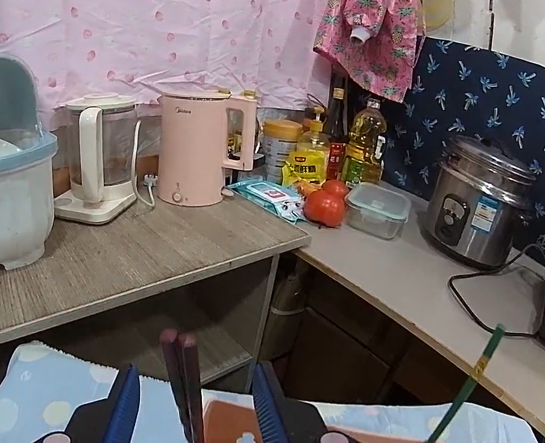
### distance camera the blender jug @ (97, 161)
Its depth is about 58.2 cm.

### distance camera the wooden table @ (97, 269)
Around 49.6 cm.

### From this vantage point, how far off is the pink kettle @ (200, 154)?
The pink kettle @ (200, 154) sits about 71.6 cm away.

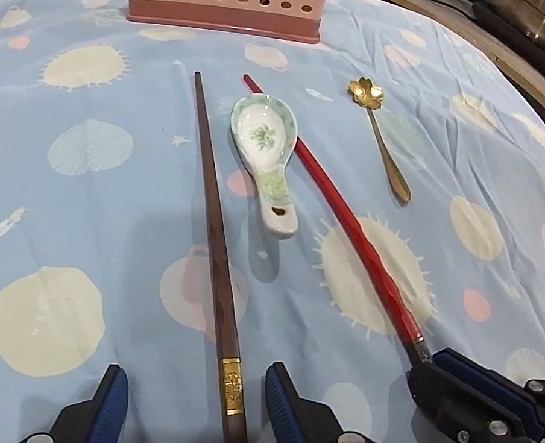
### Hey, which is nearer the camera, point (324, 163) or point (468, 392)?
Point (468, 392) is the nearer one.

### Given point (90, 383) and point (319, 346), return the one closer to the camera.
Point (90, 383), by the look of it.

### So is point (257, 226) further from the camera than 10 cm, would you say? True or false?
True.

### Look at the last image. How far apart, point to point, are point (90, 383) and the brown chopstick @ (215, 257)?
~7.1 cm

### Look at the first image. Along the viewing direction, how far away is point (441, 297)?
It's 64.4 cm away.

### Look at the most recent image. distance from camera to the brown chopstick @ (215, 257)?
15.1 cm from the camera.

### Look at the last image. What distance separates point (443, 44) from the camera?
Maybe 41.0 cm.

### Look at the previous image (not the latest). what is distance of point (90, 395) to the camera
Looks like 33.5 cm.

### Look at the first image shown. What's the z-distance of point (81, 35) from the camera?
Looks like 59.9 cm.

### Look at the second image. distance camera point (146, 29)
28.3 cm from the camera.

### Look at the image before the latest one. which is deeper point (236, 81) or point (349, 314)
I think point (236, 81).

